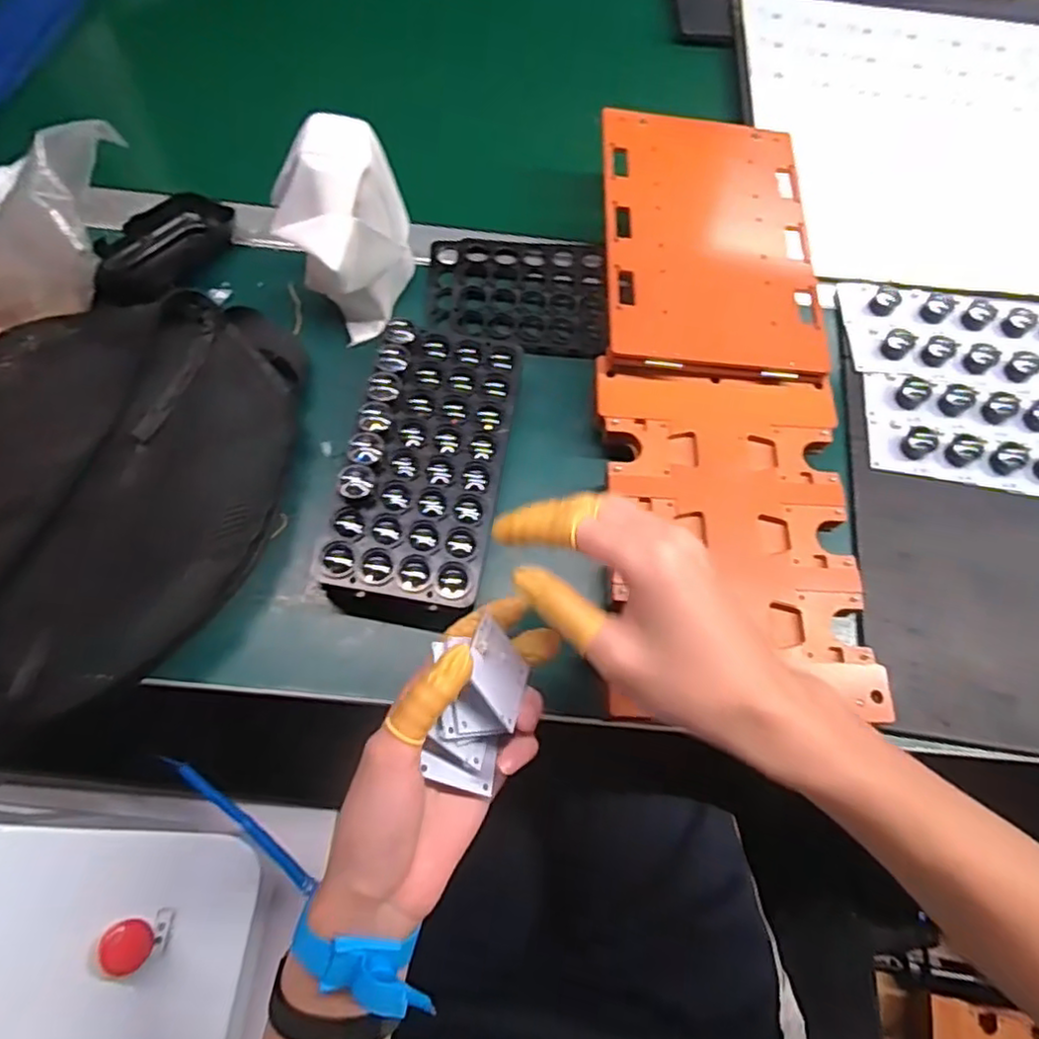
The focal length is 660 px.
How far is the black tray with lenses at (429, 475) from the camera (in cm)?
43.9
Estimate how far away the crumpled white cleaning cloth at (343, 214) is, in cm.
46.4
